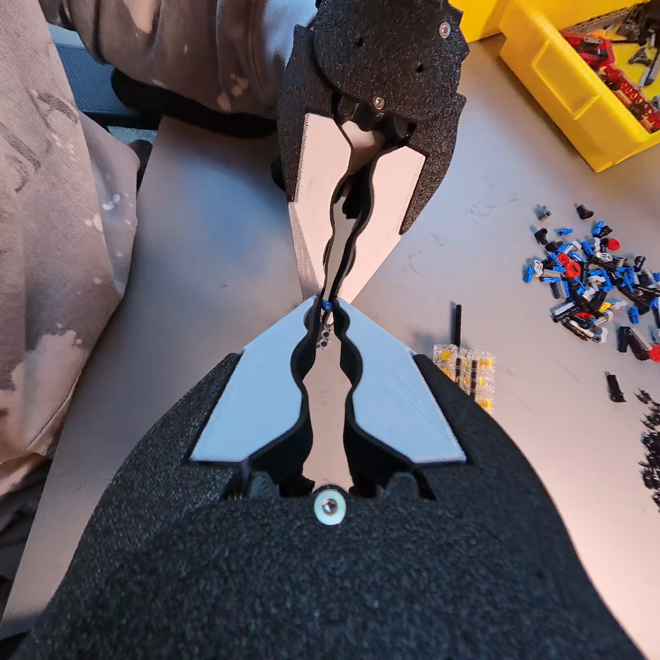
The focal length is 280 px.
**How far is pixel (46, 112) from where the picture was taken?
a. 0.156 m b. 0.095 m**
a

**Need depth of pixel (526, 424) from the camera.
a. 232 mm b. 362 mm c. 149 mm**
a

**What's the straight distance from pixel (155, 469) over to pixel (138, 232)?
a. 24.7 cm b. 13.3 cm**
a

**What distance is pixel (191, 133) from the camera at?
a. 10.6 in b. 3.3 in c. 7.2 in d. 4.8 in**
a

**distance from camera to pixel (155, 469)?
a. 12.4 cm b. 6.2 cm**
b

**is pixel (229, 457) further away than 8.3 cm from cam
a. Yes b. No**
b

